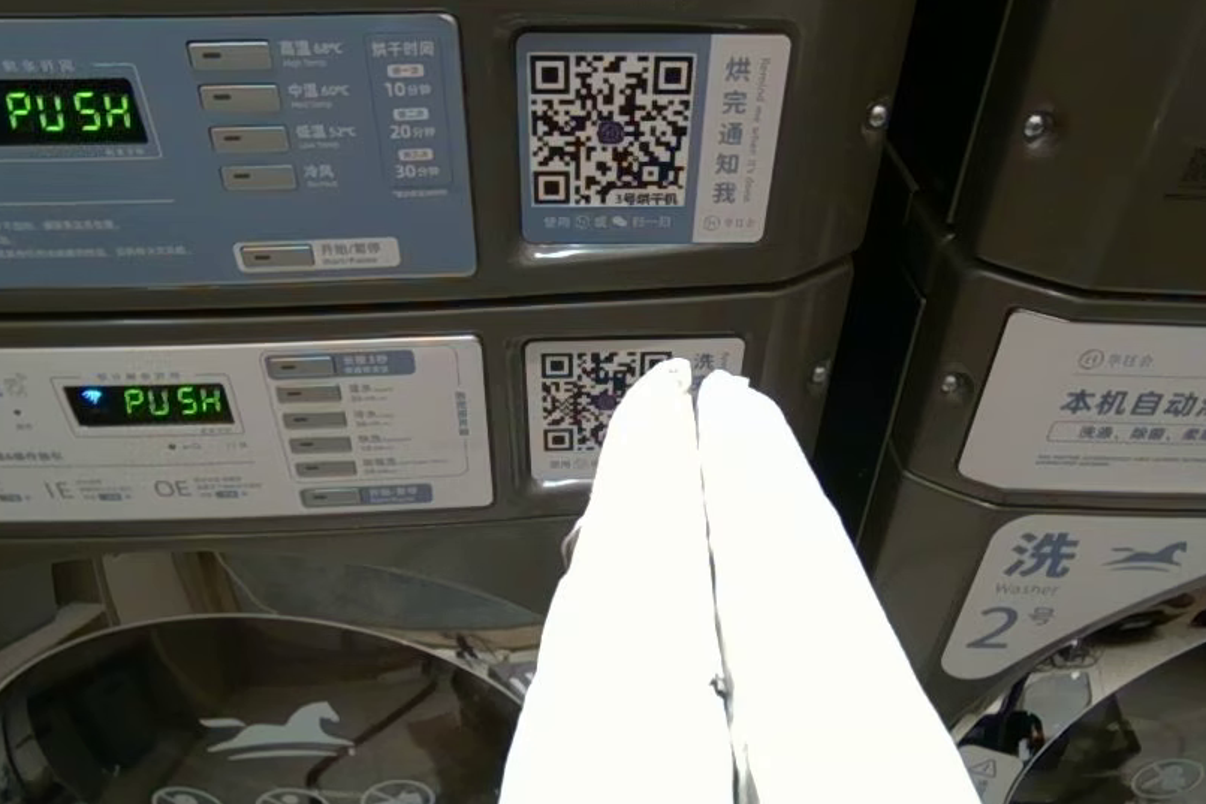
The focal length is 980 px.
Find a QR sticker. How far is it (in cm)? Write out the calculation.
Pixel: (612, 99)
Edges: (528, 129), (690, 129)
Apparent size = 690 - 528 = 162 px
Physical size ~ 6.2 cm
Depth = focal length * physical size / apparent size = 980 * 6.2 / 162 = 37.5 cm
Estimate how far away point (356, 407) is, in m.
0.446
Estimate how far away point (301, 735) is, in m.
0.662
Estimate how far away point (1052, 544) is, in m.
0.542
